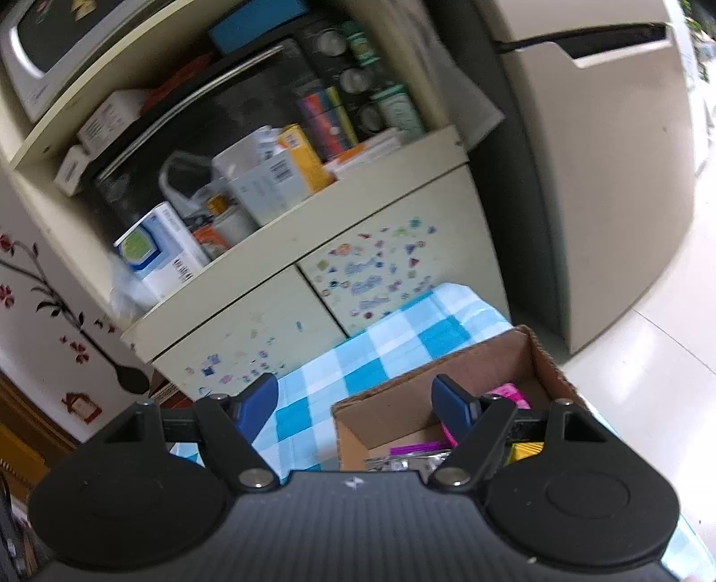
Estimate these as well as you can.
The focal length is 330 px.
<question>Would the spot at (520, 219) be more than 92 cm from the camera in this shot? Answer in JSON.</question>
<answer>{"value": false}</answer>
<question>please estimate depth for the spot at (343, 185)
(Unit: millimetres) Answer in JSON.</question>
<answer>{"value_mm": 382}</answer>
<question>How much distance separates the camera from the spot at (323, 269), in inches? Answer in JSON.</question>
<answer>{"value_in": 17}</answer>
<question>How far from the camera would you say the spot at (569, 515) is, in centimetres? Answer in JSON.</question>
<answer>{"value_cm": 4}</answer>
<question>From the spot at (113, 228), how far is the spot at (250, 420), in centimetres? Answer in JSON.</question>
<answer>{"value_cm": 47}</answer>
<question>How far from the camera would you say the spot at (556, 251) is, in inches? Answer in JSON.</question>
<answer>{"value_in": 17}</answer>
